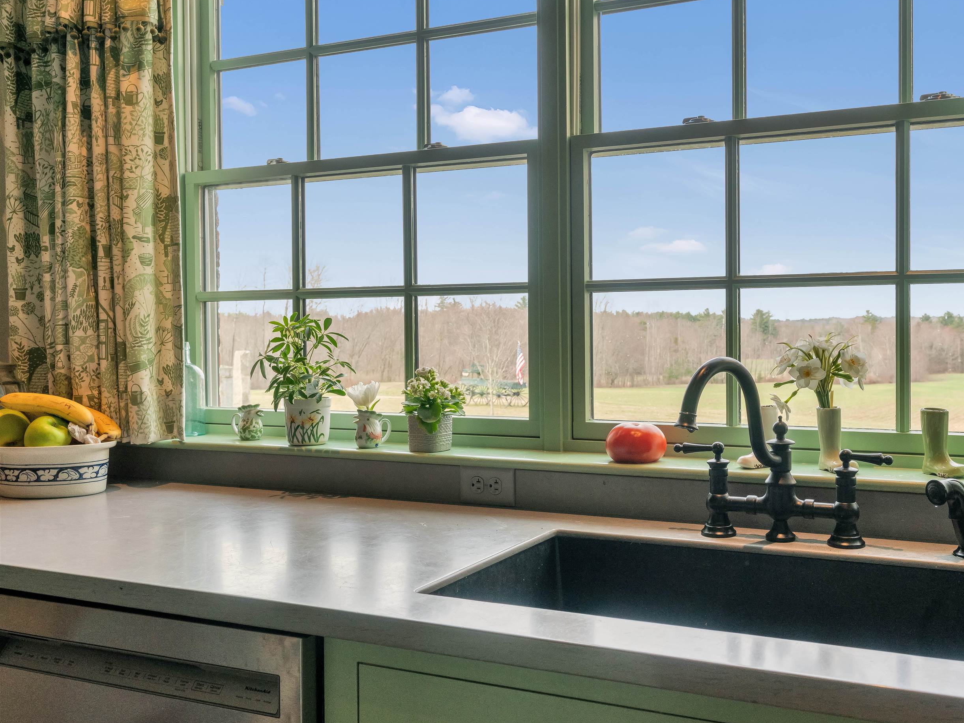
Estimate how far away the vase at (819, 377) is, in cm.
160.1
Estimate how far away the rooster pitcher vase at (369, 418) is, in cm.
190.9
